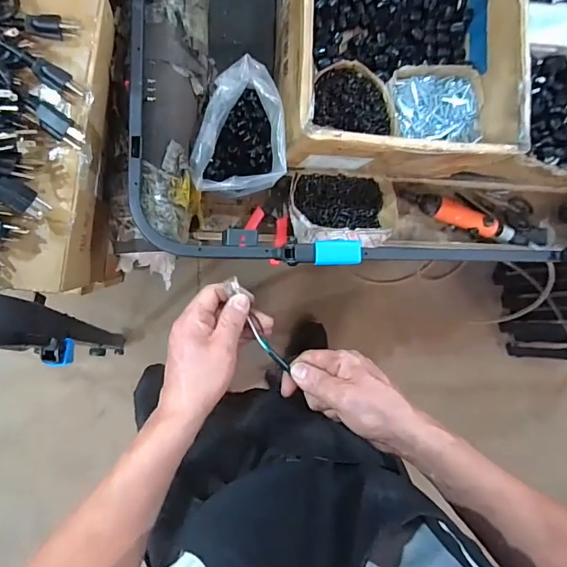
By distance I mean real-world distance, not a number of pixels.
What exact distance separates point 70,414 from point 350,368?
3.847ft

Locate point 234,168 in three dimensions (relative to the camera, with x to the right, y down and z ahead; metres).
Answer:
(-0.084, -0.190, 0.686)

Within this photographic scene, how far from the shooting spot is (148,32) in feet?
1.63

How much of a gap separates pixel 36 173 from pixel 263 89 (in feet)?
1.05

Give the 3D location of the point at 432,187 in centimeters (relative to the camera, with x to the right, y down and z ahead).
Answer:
(27.9, -19.3, 87.1)

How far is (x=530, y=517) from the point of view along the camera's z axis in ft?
1.41

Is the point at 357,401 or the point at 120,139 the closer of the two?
the point at 357,401

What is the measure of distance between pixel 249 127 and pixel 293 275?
77.3 cm

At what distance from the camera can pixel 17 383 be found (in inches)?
51.16

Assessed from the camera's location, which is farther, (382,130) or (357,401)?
(382,130)

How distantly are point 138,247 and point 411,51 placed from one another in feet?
1.92

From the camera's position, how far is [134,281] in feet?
4.29

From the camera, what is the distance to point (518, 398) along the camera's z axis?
191.7 cm

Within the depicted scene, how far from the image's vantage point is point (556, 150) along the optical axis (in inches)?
33.30

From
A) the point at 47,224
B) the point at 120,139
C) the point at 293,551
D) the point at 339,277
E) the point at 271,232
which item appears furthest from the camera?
the point at 339,277

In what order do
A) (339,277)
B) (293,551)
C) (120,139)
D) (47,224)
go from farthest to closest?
(339,277), (120,139), (47,224), (293,551)

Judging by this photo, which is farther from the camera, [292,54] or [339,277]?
[339,277]

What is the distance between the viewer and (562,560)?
1.359 feet

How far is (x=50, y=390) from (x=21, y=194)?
1.14 metres

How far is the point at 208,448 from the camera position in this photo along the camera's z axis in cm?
57.0

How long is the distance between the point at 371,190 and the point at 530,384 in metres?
1.44

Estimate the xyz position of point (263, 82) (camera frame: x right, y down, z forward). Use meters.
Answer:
(-0.030, -0.282, 0.580)

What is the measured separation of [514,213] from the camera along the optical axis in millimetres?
903
